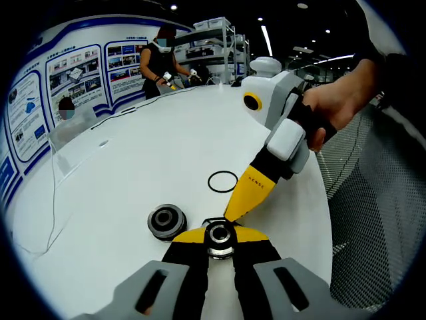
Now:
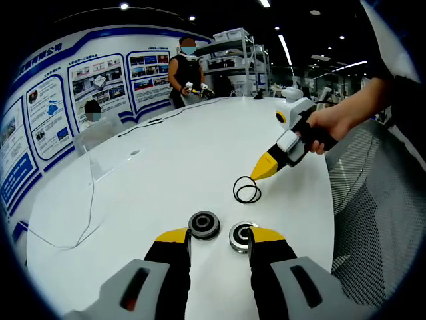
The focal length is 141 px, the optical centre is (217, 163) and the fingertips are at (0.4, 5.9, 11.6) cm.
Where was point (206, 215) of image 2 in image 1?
[169, 209]
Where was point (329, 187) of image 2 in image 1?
[320, 178]
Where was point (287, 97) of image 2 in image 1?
[259, 71]
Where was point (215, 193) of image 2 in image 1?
[185, 184]
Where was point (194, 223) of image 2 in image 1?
[153, 220]
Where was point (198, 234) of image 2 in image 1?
[160, 235]
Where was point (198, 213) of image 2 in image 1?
[158, 207]
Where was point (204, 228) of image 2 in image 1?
[166, 226]
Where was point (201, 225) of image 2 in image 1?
[162, 222]
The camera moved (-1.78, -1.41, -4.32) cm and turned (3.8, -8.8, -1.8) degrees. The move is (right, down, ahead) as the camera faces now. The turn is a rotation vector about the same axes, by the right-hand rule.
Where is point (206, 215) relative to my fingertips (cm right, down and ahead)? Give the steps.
Match in image 1: (169, 209)
Lens distortion: too large to triangulate
Estimated depth ≈ 19.1 cm
Right of the camera ≈ -1.5 cm
Down from the camera ≈ 7.4 cm
Offset = (right, down, depth) − fingertips = (-1.5, 7.4, 19.1) − (0.4, 5.9, 11.6) = (-1.9, 1.5, 7.5) cm
Between the fingers? no
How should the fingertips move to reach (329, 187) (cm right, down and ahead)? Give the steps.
Match in image 1: (320, 178)
Lens distortion: too large to triangulate
Estimated depth ≈ 21.3 cm
Right of the camera ≈ 22.7 cm
Down from the camera ≈ 4.8 cm
Offset = (right, down, depth) − fingertips = (22.7, 4.8, 21.3) − (0.4, 5.9, 11.6) = (22.3, -1.1, 9.7) cm
Between the fingers? no
